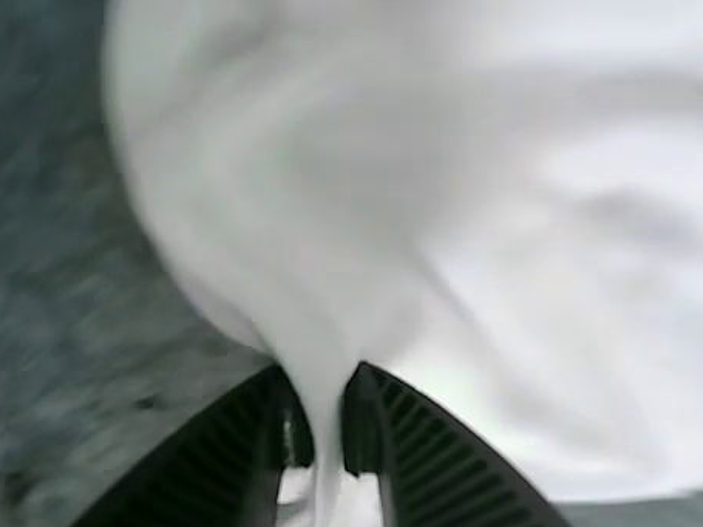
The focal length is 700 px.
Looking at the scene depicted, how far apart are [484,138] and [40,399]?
0.358 ft

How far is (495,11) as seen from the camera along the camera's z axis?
137 mm

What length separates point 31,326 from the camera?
0.153m

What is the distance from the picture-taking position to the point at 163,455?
0.325 ft

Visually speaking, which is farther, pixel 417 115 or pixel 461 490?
pixel 417 115

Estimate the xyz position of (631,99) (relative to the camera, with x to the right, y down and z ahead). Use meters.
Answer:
(0.058, -0.034, 0.142)

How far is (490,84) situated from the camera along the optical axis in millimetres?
140

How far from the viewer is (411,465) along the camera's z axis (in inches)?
4.00

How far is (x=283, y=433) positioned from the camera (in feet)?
0.369

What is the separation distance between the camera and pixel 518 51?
0.455 ft

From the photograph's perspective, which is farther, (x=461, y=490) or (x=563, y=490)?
(x=563, y=490)

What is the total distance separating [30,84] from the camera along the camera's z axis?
5.71 inches

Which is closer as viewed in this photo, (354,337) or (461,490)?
(461,490)

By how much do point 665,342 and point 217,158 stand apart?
103 mm

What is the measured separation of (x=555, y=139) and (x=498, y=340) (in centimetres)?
4.4

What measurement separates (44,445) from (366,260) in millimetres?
81

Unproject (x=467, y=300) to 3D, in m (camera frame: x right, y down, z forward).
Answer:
(0.024, 0.008, 0.146)

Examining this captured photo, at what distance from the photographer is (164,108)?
138mm

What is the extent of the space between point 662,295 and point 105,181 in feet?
0.396

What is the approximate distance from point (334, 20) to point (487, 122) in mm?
37

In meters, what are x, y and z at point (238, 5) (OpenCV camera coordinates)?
(-0.022, -0.050, 0.135)
